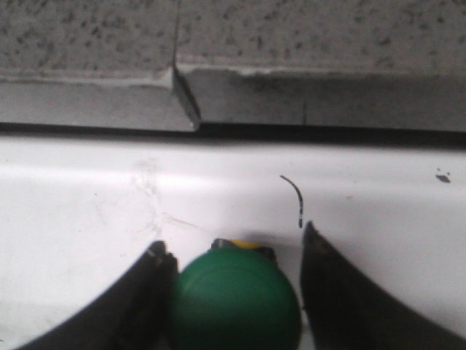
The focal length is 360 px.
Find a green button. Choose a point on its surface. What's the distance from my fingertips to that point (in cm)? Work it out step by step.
Where the fingertips would meet: at (240, 265), depth ≈ 11.7 cm
Green button: at (234, 302), depth ≈ 10.0 cm
Forward = object depth − fingertip depth = 10.0 − 11.7 = -1.7 cm
Right of the fingertips ≈ -0.2 cm
Down from the fingertips ≈ 0.6 cm
Distance = √(forward² + right² + down²) = √((-1.7)² + (-0.2)² + 0.6²) = 1.8 cm
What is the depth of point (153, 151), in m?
0.195
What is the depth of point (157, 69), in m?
0.100
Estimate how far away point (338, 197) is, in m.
0.181
